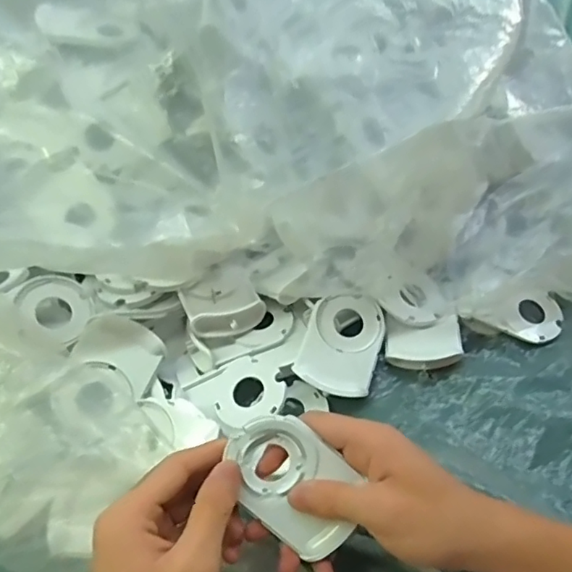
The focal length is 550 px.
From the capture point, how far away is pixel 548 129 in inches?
20.12

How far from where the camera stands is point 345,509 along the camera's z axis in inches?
11.09

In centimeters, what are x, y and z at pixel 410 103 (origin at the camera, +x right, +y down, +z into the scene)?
(9.4, -13.4, 42.1)

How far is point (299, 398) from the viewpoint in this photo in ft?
1.33

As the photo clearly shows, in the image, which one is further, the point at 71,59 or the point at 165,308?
the point at 71,59

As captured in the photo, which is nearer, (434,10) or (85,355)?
(85,355)

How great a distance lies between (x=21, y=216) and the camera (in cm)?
44.7

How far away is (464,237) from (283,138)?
0.554ft

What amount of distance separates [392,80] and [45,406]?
0.34 metres

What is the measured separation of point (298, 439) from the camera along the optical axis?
30.7 centimetres

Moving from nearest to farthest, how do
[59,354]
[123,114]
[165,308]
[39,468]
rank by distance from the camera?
[39,468]
[59,354]
[165,308]
[123,114]

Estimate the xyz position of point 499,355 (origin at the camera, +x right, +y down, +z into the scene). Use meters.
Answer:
(0.166, 0.054, 0.411)

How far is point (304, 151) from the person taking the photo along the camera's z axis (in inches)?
18.76

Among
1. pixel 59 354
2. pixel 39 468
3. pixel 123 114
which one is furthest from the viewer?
pixel 123 114

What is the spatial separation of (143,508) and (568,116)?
46.5 centimetres

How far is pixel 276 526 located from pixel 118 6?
0.51 metres

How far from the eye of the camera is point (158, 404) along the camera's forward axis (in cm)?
38.4

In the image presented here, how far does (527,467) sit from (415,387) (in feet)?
0.32

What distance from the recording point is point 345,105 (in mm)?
448

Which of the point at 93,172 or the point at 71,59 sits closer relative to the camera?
the point at 93,172

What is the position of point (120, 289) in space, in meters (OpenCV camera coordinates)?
(-0.123, 0.005, 0.434)

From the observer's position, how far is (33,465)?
0.35m
